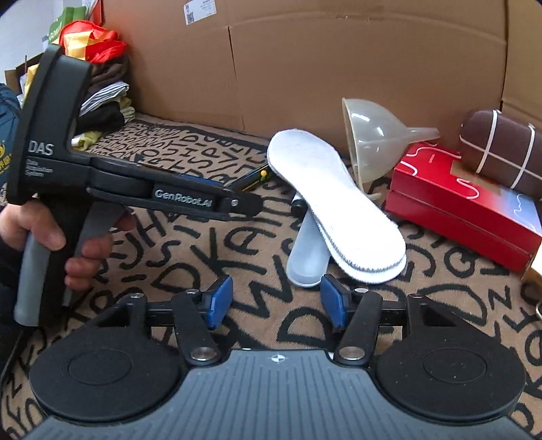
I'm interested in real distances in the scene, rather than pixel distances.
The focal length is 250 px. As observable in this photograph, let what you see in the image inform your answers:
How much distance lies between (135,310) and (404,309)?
97 millimetres

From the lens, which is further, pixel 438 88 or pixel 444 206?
pixel 438 88

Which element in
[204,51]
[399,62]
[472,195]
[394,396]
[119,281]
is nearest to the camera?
[394,396]

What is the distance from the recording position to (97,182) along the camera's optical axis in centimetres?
10.5

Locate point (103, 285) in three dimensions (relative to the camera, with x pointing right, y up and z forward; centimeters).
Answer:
(-14.9, -5.7, 17.3)

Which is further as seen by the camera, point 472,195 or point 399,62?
point 399,62

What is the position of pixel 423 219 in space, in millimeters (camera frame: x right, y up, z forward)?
(119, 0, 183)

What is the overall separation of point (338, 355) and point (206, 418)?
0.036 meters

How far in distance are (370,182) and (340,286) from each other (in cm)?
15.1

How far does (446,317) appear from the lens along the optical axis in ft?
0.224

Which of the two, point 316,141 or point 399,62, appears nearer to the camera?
point 399,62

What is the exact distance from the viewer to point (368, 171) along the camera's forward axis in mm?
220

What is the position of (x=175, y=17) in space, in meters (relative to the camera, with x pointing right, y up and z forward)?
(-0.183, 0.359, 0.313)

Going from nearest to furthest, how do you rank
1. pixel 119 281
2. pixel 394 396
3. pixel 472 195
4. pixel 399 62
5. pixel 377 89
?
pixel 394 396 < pixel 472 195 < pixel 119 281 < pixel 399 62 < pixel 377 89

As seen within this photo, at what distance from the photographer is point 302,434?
0.033m

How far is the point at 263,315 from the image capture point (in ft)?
0.509

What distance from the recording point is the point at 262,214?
0.769 ft

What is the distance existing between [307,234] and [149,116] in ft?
1.905

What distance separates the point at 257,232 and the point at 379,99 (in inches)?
7.56

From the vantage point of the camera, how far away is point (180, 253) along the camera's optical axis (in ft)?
0.661

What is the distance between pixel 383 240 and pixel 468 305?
8.4 cm

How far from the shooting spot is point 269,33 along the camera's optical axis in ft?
0.843

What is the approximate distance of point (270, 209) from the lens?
240 millimetres
